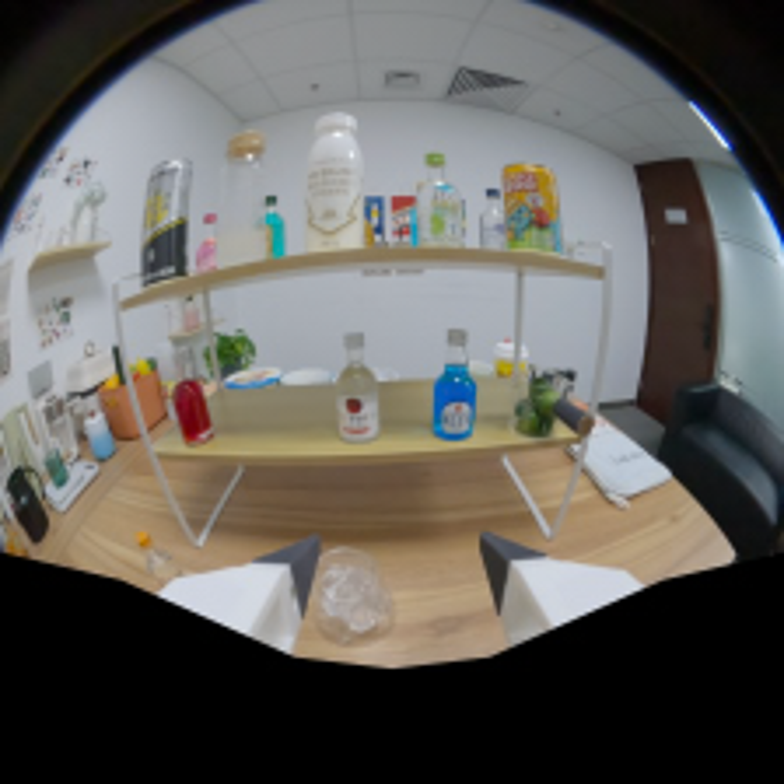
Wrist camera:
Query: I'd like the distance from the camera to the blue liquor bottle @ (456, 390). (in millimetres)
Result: about 264 millimetres
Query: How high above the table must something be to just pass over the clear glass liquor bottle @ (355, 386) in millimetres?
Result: about 252 millimetres
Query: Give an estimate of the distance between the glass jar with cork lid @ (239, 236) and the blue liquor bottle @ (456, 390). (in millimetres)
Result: about 234 millimetres
